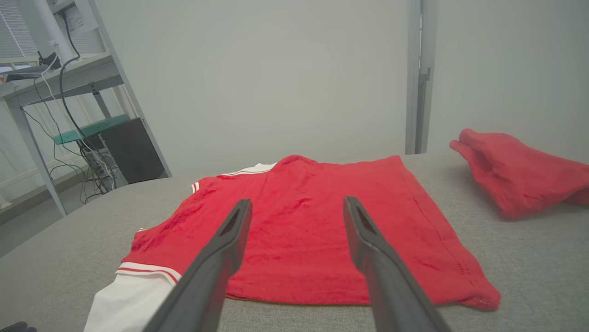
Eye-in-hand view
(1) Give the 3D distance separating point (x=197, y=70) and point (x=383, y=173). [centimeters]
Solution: 69.3 cm.
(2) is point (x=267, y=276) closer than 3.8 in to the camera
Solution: Nope.
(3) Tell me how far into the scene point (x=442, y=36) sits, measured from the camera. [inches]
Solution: 22.8 in.
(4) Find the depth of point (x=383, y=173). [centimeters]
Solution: 39.3 cm.
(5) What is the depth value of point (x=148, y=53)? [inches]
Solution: 29.7 in.
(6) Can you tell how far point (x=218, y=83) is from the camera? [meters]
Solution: 0.757 m.
